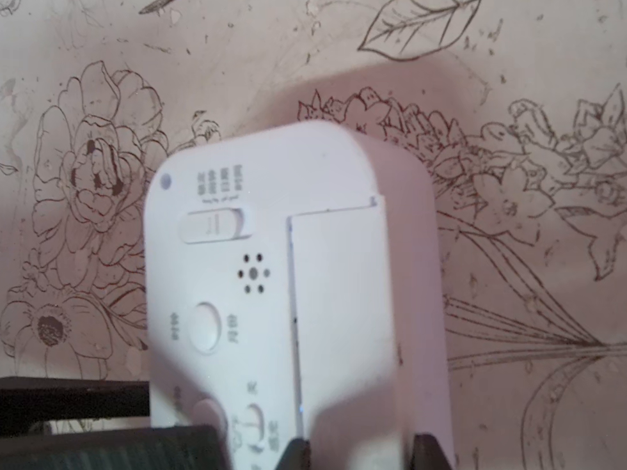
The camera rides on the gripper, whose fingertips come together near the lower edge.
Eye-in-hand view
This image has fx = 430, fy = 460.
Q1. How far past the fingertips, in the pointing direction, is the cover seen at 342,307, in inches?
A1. 0.5 inches

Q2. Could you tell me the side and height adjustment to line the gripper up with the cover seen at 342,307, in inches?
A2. 0.2 inches left, 1.2 inches up

